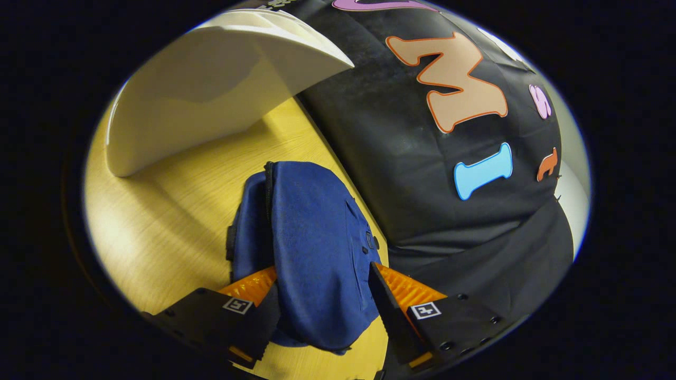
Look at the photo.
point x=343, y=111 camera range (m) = 0.435
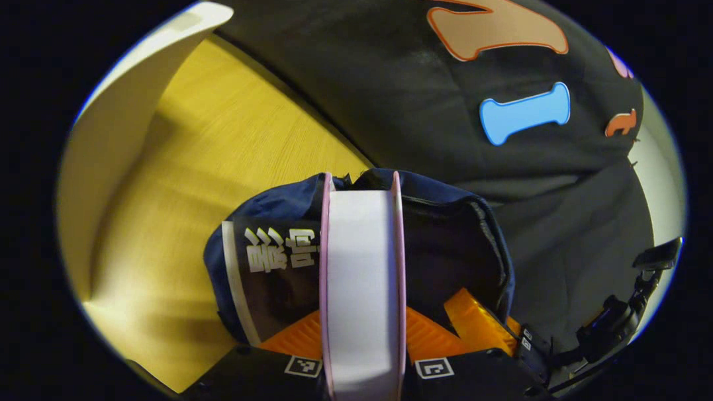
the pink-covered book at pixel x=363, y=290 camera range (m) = 0.088
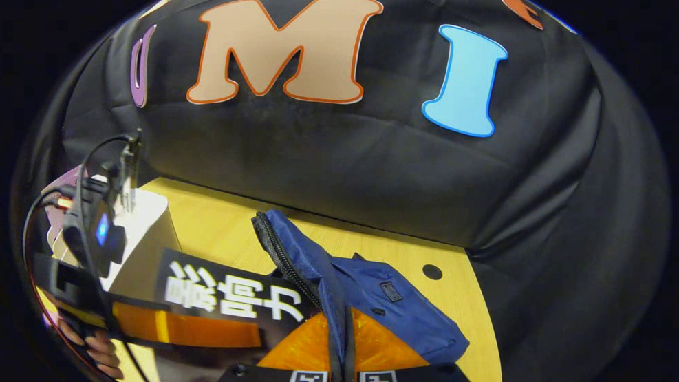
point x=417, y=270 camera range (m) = 0.467
